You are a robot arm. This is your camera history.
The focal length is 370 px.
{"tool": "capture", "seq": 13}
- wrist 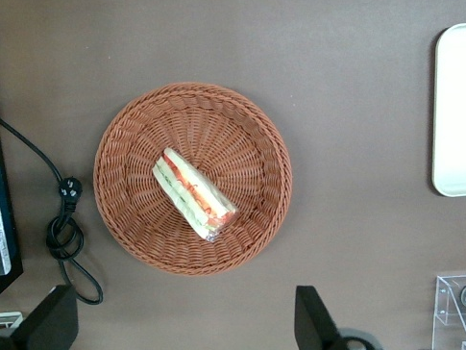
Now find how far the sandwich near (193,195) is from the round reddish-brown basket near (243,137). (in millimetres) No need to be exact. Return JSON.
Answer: {"value_mm": 128}
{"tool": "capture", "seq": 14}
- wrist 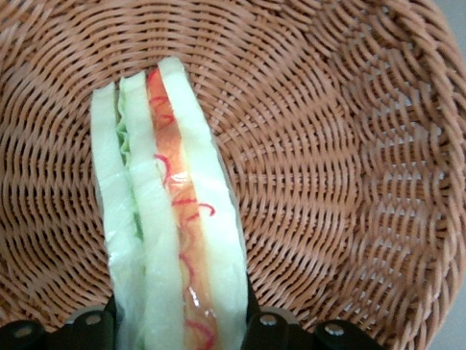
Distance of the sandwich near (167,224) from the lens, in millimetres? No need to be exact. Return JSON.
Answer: {"value_mm": 123}
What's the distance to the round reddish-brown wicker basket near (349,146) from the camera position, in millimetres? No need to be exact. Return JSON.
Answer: {"value_mm": 213}
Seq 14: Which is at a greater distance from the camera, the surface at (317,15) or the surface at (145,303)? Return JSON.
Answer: {"value": "surface at (317,15)"}
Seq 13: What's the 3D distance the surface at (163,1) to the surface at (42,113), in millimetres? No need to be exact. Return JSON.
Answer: {"value_mm": 256}
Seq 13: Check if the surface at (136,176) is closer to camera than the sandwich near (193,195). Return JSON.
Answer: {"value": false}
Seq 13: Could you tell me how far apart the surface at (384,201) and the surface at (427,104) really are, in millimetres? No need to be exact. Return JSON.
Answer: {"value_mm": 166}
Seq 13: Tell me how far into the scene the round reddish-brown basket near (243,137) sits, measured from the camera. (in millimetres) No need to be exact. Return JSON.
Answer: {"value_mm": 575}
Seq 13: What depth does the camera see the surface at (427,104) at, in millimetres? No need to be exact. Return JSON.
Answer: {"value_mm": 591}
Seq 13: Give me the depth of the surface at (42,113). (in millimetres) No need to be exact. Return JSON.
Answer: {"value_mm": 569}
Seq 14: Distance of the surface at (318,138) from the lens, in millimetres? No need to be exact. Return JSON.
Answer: {"value_mm": 209}
